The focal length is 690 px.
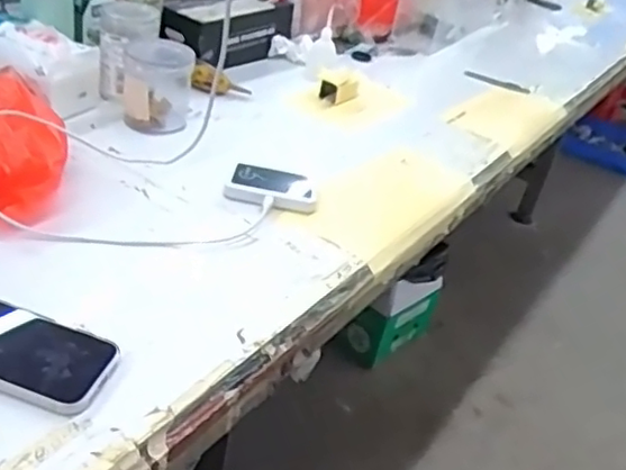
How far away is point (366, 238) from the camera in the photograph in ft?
2.678

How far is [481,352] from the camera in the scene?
2233mm

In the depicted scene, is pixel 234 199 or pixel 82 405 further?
pixel 234 199

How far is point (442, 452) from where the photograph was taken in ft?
4.871

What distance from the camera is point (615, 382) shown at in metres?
1.846

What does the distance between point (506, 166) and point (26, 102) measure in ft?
2.081

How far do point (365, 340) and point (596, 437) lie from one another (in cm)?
58.2

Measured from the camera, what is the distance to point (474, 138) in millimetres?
1041

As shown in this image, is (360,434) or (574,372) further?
(574,372)

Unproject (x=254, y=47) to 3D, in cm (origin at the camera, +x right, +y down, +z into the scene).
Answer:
(-9.4, -29.9, 110.8)

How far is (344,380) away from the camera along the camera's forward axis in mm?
1598

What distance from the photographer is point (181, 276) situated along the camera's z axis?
26.12 inches

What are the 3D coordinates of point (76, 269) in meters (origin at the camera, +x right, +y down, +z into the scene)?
(-0.220, 0.032, 0.630)

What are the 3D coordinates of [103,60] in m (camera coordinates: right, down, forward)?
(-0.259, -0.217, 0.847)

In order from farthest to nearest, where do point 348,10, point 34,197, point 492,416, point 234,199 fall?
point 492,416, point 348,10, point 234,199, point 34,197

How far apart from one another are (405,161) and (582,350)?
1254 millimetres

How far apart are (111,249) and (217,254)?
0.330ft

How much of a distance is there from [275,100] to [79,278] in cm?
49.4

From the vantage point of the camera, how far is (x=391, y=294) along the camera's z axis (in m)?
1.554

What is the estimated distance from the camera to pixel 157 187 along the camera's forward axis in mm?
740

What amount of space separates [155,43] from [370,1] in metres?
0.609

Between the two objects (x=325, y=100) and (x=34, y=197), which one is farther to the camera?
(x=325, y=100)

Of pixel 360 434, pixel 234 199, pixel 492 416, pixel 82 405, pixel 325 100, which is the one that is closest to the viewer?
pixel 82 405
